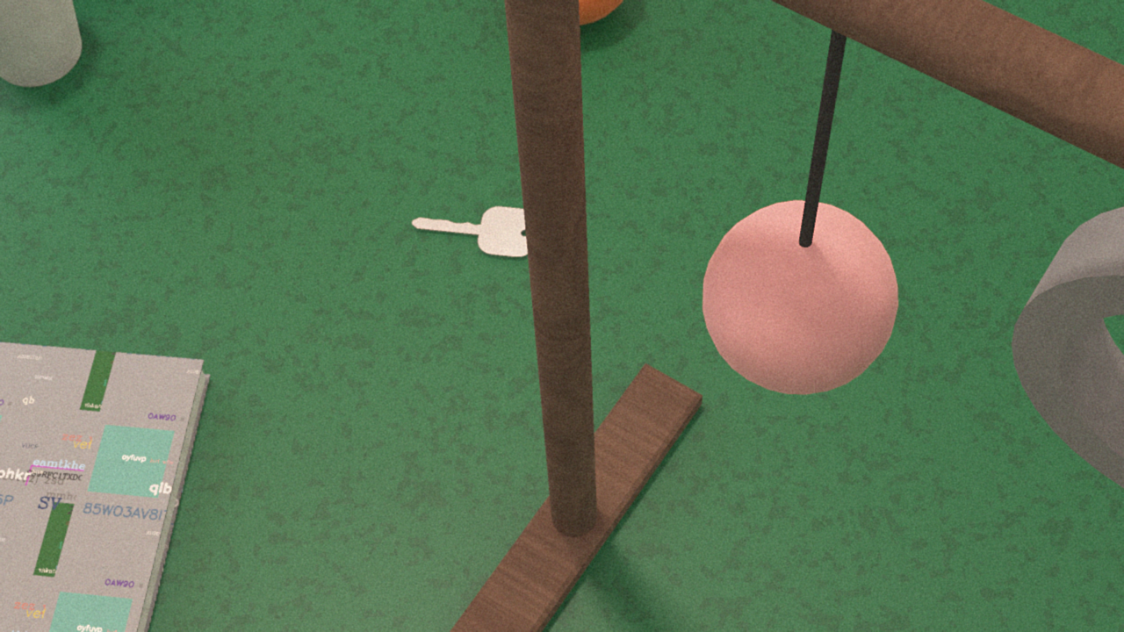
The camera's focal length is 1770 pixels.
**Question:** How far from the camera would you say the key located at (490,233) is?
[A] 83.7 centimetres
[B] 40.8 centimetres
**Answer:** [A]

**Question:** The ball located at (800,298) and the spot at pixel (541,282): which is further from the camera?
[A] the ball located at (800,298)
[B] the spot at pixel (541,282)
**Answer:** [B]

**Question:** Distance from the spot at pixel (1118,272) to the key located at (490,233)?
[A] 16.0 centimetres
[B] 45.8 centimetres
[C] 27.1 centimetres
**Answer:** [B]

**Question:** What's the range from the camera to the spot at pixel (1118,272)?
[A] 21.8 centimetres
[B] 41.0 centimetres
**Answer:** [B]

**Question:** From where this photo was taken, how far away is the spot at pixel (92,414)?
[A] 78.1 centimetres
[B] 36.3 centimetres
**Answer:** [A]

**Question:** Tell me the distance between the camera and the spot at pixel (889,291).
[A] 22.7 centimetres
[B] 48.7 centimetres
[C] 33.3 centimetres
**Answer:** [B]

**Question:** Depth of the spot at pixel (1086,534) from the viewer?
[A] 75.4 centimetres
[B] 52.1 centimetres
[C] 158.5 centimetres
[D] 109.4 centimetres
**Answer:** [A]

